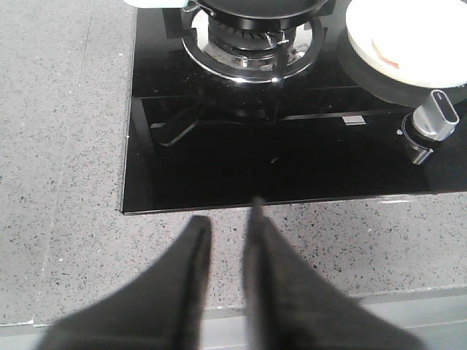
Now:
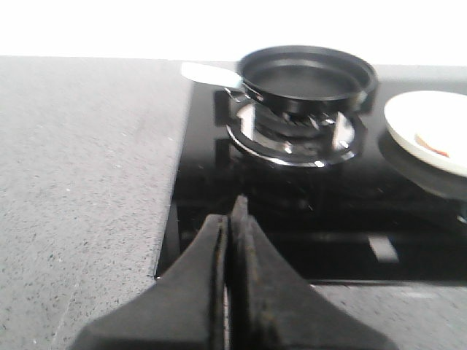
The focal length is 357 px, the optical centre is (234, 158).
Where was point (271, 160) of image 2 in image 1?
[228, 78]
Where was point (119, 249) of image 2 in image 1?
[85, 186]
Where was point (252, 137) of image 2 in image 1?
[207, 50]
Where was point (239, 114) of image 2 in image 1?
[192, 24]
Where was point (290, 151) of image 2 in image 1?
[246, 66]
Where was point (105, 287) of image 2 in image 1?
[78, 224]
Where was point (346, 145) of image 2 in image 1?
[303, 54]
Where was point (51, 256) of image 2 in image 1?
[22, 198]
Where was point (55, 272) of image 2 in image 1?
[30, 213]
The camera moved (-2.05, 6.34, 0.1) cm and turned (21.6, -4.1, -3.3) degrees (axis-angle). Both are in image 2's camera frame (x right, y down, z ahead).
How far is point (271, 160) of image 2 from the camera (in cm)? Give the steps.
In image 1: (228, 78)
Lens distortion: small
Without the rotation = (228, 78) rotated by (-21.6, 4.1, 3.3) degrees = (254, 215)
Parallax in y = 215 - 160 = 55 px
Pixels from centre = 215 - 158 = 57 px
Depth = (focal length * move down - pixels from centre * move ahead) / parallax = (357 * 6.34 - 57 * 0.1) / 55 = (2263.38 - 5.7) / 55 = 2257.68 / 55 = 41.0 cm
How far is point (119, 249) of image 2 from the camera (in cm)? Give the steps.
In image 1: (85, 186)
Lens distortion: small
Without the rotation = (85, 186) rotated by (-21.6, 4.1, 3.3) degrees = (95, 321)
Parallax in y = 321 - 249 = 72 px
Pixels from centre = 321 - 158 = 163 px
Depth = (focal length * move down - pixels from centre * move ahead) / parallax = (357 * 6.34 - 163 * 0.1) / 72 = (2263.38 - 16.3) / 72 = 2247.08 / 72 = 31.2 cm
